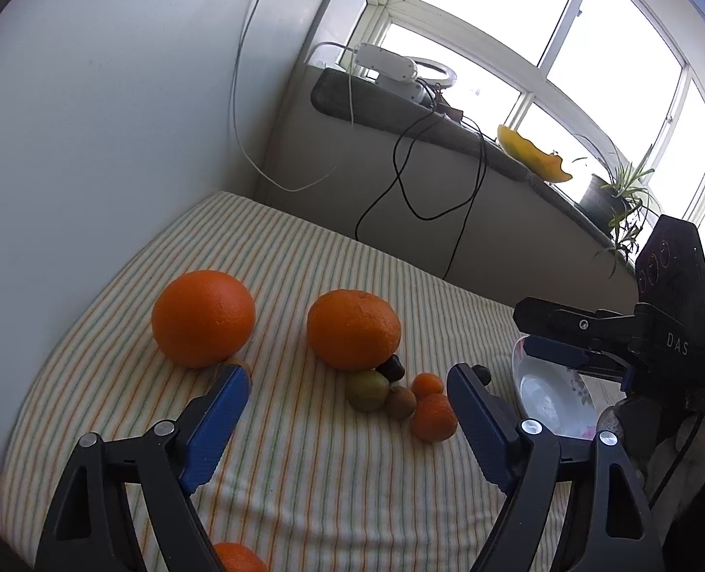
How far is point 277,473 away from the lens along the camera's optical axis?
154mm

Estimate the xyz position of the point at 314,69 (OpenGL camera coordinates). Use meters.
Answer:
(-0.065, 0.374, -0.409)

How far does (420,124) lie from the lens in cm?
44.1

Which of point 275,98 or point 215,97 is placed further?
point 275,98

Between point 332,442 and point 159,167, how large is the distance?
0.27 m

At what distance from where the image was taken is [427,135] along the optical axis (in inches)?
17.72

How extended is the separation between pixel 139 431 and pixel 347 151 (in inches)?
19.73

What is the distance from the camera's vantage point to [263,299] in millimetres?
257

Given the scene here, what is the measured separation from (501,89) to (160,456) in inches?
57.40

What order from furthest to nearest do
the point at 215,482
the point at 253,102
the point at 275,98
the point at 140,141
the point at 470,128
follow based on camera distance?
1. the point at 470,128
2. the point at 275,98
3. the point at 253,102
4. the point at 140,141
5. the point at 215,482

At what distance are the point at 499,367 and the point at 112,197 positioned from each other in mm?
425

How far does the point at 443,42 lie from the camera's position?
0.86m

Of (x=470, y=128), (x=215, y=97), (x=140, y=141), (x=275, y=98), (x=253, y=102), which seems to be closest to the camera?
(x=140, y=141)

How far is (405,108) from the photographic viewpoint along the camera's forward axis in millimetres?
434

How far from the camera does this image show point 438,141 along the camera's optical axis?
455mm

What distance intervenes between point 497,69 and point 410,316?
1.23 metres

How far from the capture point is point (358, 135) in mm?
468

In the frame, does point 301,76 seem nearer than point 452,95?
Yes

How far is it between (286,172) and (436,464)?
520 millimetres

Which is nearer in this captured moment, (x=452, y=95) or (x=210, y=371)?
(x=210, y=371)

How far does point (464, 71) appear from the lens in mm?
942

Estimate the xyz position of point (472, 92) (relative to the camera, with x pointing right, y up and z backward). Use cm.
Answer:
(51.9, 83.5, -99.8)

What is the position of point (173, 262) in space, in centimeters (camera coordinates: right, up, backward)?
(-16.9, 2.3, -24.2)
